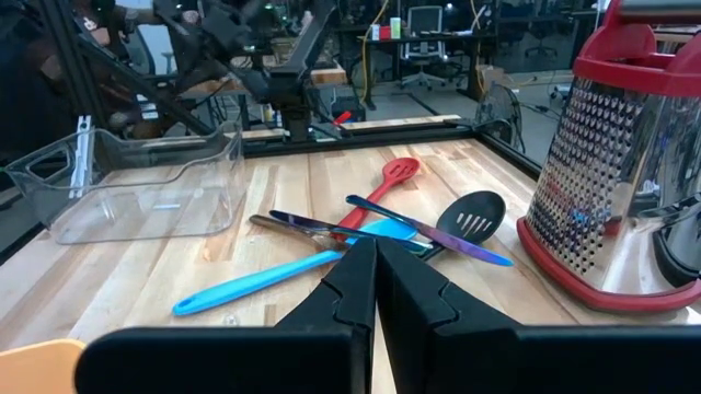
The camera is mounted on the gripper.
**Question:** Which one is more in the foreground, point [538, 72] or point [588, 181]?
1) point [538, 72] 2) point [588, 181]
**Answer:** 2)

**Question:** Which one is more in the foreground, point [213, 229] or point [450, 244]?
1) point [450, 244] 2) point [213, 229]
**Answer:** 1)

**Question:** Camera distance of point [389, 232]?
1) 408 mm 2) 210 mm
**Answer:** 1)

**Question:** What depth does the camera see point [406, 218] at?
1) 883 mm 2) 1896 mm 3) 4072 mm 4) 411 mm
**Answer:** 4)

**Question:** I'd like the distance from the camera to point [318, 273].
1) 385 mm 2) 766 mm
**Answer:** 1)

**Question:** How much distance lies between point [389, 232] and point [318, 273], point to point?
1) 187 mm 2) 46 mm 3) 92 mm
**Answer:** 3)

